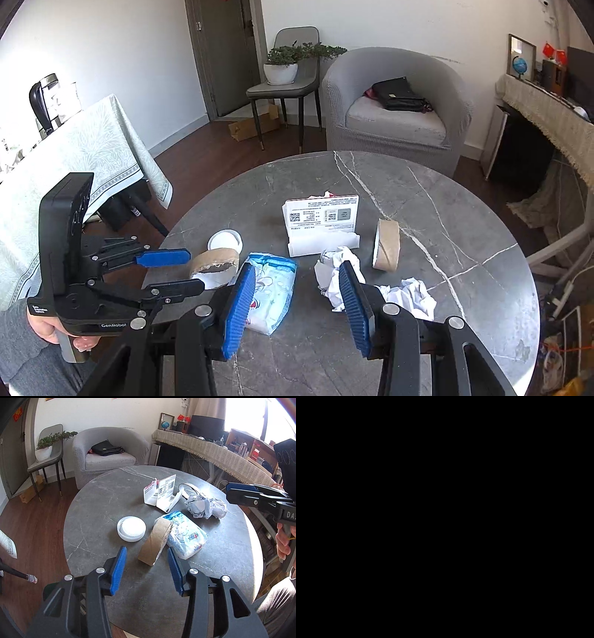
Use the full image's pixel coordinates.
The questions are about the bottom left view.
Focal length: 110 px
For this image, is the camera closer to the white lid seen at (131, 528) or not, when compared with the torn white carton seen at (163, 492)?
Yes.
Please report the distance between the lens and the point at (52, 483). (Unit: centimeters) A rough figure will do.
114 centimeters.
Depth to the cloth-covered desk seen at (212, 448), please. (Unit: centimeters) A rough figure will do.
70 centimeters.
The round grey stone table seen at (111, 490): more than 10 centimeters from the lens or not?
Yes.
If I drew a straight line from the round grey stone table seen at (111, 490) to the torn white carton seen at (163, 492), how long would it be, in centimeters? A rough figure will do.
11 centimeters.
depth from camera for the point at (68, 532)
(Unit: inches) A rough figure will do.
6 inches.
